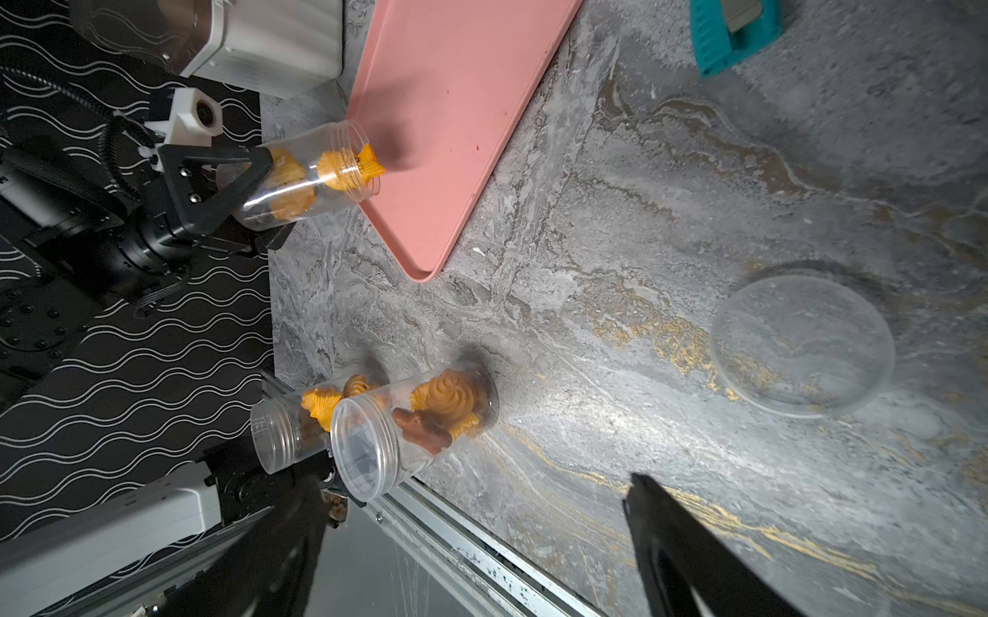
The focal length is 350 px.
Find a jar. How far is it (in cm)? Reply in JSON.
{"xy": [406, 422], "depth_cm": 24.1}
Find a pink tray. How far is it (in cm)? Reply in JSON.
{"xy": [454, 62], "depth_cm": 29.5}
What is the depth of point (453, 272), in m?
0.323
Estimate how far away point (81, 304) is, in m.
0.288
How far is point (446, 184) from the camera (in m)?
0.314
